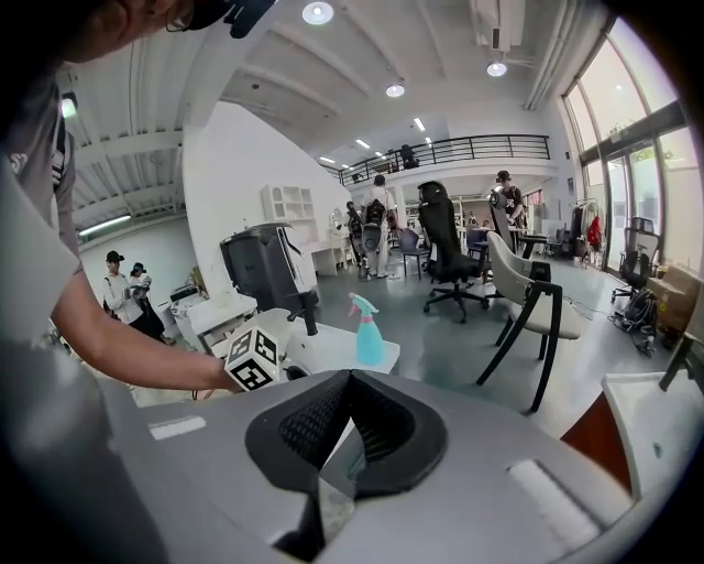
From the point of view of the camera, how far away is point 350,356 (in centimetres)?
52.8

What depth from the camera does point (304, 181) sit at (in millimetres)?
3229

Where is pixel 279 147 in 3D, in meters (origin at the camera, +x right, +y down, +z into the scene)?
(-1.443, -2.839, 2.620)

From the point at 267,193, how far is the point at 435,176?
5198mm

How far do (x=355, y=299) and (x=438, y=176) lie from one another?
20.537 feet

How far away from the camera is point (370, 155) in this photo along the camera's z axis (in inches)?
266.32

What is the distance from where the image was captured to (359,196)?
6.089 meters

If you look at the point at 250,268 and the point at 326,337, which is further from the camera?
the point at 250,268

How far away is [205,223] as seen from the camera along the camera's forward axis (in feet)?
4.478

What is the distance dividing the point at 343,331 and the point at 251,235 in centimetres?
132.6

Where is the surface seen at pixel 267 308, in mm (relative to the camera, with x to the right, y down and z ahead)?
(-864, 218, 1610)

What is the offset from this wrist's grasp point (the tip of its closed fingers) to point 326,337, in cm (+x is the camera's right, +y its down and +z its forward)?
(-9.5, 14.6, 54.2)

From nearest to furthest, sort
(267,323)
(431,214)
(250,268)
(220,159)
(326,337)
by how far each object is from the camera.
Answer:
(326,337) → (267,323) → (431,214) → (250,268) → (220,159)

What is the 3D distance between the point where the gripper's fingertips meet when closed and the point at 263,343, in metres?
0.213

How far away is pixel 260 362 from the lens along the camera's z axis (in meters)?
0.219

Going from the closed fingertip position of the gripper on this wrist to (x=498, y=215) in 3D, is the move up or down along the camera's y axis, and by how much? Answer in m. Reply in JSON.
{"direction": "up", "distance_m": 0.717}

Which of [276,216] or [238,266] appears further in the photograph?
[276,216]

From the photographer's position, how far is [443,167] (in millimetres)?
4341

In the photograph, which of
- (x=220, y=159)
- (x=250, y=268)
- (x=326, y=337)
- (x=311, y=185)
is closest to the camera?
(x=326, y=337)

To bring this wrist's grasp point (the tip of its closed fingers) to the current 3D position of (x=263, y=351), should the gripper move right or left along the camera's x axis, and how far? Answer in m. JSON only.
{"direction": "left", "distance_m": 0.135}

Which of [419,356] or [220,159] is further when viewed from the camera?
[220,159]

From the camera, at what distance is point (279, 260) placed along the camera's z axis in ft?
5.299

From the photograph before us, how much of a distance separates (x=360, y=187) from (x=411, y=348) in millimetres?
6413

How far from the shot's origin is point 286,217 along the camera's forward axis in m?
2.871

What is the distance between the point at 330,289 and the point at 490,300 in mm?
2335

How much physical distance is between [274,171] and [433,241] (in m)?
3.070

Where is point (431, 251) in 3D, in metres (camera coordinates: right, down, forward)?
(0.759, -0.342, 1.470)
